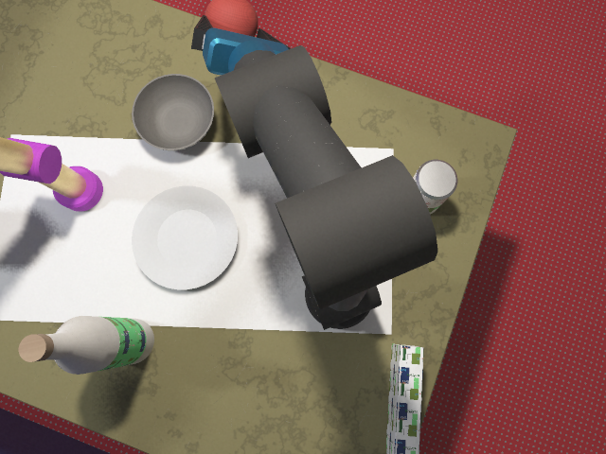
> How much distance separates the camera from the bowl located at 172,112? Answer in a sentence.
The estimated depth of the bowl located at 172,112 from the camera is 94.0 cm.
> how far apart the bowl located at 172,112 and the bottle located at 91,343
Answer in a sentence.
Measured in 3D, the distance from the bowl located at 172,112 to the bottle located at 91,343 is 46.0 cm.
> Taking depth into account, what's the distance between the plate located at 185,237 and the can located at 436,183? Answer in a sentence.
In the real scene, the plate located at 185,237 and the can located at 436,183 are separated by 43.7 cm, point to point.
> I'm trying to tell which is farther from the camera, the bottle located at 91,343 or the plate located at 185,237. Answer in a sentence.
Looking at the bottle located at 91,343 and the plate located at 185,237, the one further back is the plate.
